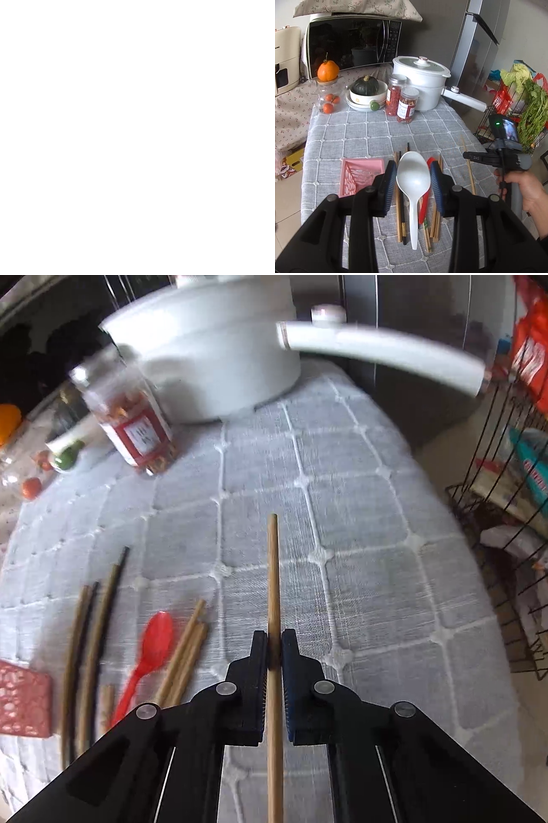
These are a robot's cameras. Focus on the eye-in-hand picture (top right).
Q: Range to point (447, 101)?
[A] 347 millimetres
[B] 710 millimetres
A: B
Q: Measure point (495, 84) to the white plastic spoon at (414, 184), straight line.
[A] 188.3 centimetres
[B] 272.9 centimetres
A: B
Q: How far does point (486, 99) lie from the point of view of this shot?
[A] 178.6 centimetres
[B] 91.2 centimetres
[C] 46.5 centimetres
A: A
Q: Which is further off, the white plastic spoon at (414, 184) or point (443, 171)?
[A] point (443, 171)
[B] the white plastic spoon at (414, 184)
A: A
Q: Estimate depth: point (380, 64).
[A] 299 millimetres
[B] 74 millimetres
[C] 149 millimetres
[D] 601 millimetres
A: D
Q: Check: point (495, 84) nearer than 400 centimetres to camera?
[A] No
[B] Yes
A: B
